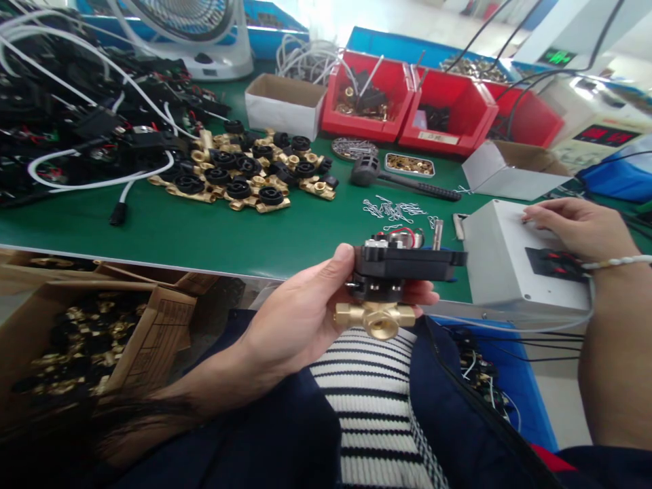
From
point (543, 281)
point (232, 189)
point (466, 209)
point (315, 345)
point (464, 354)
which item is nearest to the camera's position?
point (315, 345)

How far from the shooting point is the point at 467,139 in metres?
0.453

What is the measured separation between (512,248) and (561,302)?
0.290ft

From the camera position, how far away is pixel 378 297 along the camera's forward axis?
12.8 cm

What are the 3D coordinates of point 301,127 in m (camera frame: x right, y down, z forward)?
(-0.046, -0.302, 0.439)

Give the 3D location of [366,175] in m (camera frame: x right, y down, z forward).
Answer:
(0.071, -0.156, 0.373)

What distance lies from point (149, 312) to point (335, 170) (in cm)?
54.7

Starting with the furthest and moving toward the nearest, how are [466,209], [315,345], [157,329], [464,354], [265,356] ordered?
1. [464,354]
2. [157,329]
3. [466,209]
4. [315,345]
5. [265,356]

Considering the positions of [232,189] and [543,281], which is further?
[232,189]

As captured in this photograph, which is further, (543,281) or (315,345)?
(543,281)

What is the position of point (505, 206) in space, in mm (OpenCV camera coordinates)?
(261, -73, 307)

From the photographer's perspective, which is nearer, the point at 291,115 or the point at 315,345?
the point at 315,345

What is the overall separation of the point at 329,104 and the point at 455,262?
486 mm

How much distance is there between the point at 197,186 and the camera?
30.8 cm

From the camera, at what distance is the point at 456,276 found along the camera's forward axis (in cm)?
31.1

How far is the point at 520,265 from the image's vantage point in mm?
245

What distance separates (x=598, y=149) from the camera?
0.436 m

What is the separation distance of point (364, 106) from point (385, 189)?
28.6cm

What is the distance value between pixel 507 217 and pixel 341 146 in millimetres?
354

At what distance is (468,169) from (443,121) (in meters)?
0.224

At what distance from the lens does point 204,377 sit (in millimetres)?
132

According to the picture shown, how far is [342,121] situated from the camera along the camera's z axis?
1.454 ft

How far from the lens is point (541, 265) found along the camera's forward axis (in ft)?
0.803
